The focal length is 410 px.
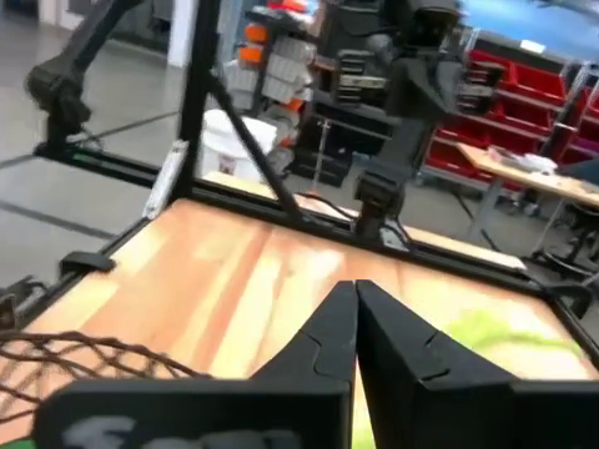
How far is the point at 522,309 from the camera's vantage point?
0.687 m

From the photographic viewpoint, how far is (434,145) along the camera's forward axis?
410.5 centimetres

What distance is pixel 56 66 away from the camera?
697mm

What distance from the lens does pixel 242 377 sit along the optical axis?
0.407m

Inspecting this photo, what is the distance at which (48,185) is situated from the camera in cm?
228.5

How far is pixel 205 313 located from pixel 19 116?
11.201 feet

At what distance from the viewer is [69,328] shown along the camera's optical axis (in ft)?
1.335

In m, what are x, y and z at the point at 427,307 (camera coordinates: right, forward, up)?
(0.199, 0.617, -0.129)

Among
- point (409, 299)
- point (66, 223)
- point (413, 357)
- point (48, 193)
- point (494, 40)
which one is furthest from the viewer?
point (494, 40)

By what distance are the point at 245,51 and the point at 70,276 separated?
2196 millimetres

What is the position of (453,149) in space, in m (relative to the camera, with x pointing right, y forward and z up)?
(1.584, 4.083, 0.773)

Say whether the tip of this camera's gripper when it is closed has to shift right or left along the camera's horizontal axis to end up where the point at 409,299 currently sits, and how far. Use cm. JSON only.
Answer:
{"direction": "right", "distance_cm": 15.9}

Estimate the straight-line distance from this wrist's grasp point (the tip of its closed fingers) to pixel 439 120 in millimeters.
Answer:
312

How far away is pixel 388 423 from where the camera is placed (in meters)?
0.074

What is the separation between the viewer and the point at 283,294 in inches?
21.81

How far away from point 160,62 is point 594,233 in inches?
219.36

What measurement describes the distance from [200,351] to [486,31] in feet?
15.086

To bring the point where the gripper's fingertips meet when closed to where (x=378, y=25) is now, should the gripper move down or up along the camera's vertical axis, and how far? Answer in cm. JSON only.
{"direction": "up", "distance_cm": 24.2}

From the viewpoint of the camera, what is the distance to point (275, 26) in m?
2.319

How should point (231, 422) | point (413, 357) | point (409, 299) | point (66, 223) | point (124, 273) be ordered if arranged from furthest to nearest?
point (66, 223) → point (409, 299) → point (124, 273) → point (413, 357) → point (231, 422)

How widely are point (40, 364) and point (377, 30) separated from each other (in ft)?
1.525

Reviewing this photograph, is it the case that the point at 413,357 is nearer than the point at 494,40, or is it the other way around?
the point at 413,357

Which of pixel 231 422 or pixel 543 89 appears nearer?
pixel 231 422

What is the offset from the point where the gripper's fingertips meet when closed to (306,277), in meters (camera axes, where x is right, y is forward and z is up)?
(-0.003, 0.499, -0.061)

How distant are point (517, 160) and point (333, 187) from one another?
4.780 ft

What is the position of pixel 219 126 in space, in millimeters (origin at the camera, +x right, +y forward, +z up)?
(-449, 2289, 550)

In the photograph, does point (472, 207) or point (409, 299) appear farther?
point (472, 207)
